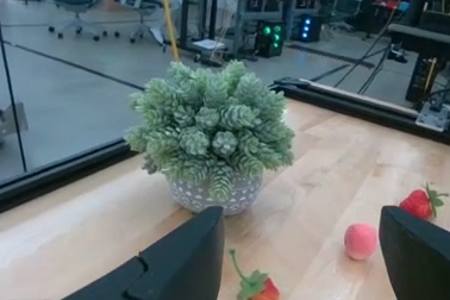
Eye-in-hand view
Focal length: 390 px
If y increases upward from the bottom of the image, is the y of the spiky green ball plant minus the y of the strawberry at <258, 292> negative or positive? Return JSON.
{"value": "positive"}

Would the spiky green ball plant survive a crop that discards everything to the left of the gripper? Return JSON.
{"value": "no"}

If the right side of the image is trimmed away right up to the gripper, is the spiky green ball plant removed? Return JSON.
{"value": "no"}

